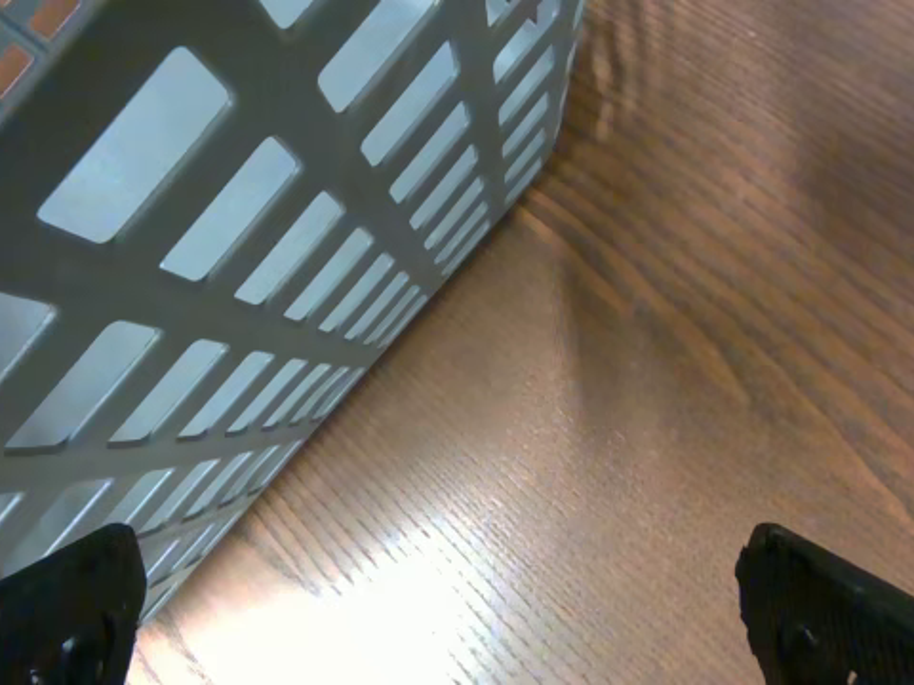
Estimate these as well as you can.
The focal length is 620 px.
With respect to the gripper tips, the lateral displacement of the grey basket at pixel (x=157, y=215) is four centimetres to the left.
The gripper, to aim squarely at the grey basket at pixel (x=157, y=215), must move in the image up.
